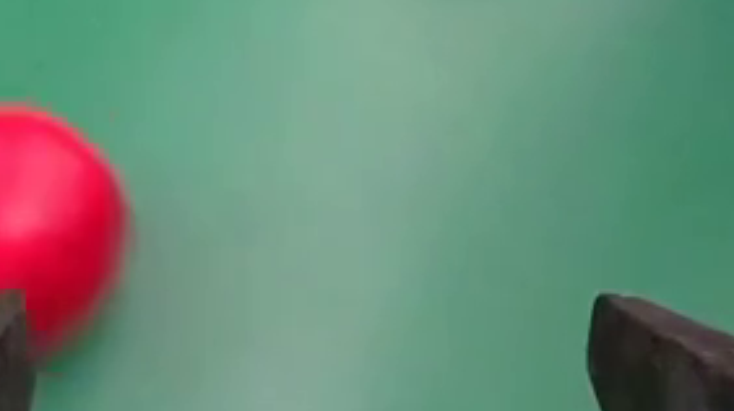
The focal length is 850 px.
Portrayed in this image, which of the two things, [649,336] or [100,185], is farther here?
[100,185]

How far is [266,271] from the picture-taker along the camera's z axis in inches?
10.31

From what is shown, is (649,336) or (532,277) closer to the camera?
(649,336)

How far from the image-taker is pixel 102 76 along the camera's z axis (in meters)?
0.276

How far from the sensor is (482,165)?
302mm

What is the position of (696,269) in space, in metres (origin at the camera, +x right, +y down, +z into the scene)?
(0.110, 0.021, 0.307)

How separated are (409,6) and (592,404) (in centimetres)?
15.6

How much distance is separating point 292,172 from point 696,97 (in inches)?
6.51

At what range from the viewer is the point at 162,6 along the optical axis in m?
0.295

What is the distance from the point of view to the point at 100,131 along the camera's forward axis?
0.267m

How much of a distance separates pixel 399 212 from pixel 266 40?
3.10 inches

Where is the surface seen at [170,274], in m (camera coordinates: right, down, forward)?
(-0.060, 0.021, 0.253)

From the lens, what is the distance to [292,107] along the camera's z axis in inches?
11.46

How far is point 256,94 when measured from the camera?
289 millimetres

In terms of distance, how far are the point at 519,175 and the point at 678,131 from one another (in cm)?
7.0

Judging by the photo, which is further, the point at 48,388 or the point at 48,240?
the point at 48,388

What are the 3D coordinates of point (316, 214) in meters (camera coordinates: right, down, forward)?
(-0.017, 0.003, 0.276)

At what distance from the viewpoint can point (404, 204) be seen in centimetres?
28.6

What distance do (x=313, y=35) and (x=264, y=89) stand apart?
1.25 inches

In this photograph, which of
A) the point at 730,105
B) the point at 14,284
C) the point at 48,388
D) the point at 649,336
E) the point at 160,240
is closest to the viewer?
the point at 649,336

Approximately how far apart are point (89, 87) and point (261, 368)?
0.361 ft

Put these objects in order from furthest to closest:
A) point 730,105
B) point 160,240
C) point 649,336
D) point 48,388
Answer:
1. point 730,105
2. point 160,240
3. point 48,388
4. point 649,336

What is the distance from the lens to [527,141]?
0.312 meters
